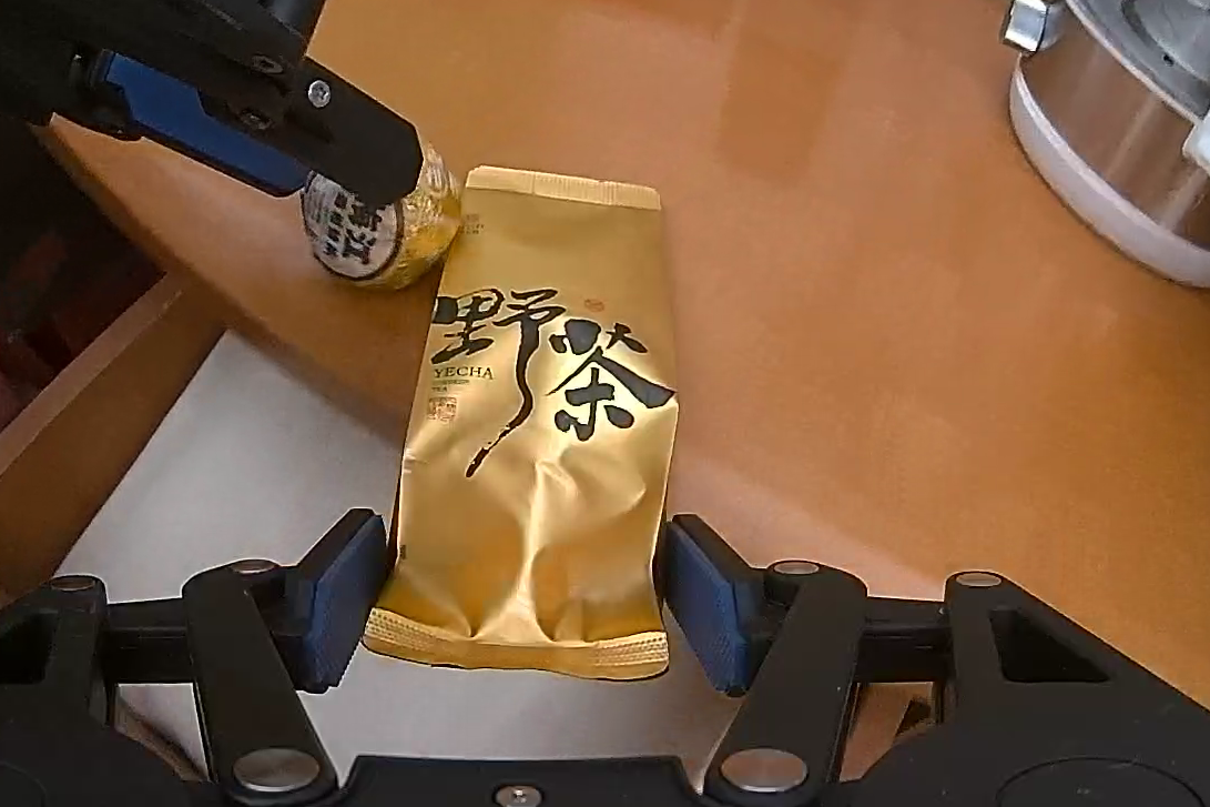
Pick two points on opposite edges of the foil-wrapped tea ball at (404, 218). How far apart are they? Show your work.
Actual size ≈ 3.8 cm
Endpoints: (310, 249), (459, 201)
Size in the image = √((459 - 310)² + (249 - 201)²) = 157 px
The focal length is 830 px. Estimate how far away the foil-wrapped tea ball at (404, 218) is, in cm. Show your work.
Distance from the camera = focal length · actual size / size in the image = 830 · 3.8 / 157 = 20.1 cm
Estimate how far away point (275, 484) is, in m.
0.325
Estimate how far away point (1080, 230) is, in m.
0.241
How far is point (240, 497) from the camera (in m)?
0.322
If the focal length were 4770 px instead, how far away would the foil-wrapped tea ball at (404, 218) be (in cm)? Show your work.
Distance from the camera = focal length · actual size / size in the image = 4770 · 3.8 / 157 = 115.5 cm
